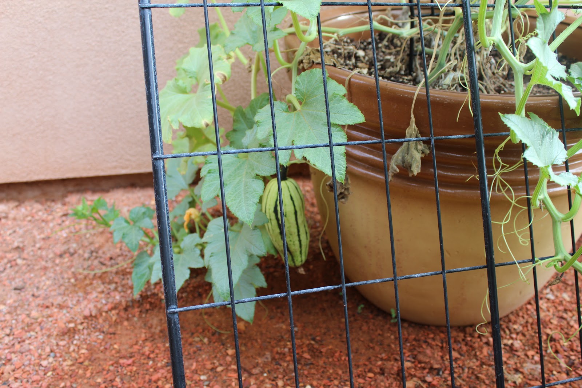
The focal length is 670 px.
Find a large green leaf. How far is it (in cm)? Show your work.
Location: (312, 122)
Edge pixels: (301, 73), (326, 173)
Size in the image = √((326 − 301)² + (173 − 73)²) = 103 px
Actual size ≈ 12.1 cm
Depth = focal length × actual size / size in the image = 670 × 12.1 / 103 = 78.7 cm
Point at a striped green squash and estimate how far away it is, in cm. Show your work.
Location: (290, 220)
Edge pixels: (275, 178), (297, 266)
Size in the image = √((297 − 275)² + (266 − 178)²) = 91 px
Actual size ≈ 13.2 cm
Depth = focal length × actual size / size in the image = 670 × 13.2 / 91 = 97.2 cm
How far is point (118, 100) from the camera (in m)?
1.26
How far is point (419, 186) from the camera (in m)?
0.88
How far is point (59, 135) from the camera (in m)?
1.26
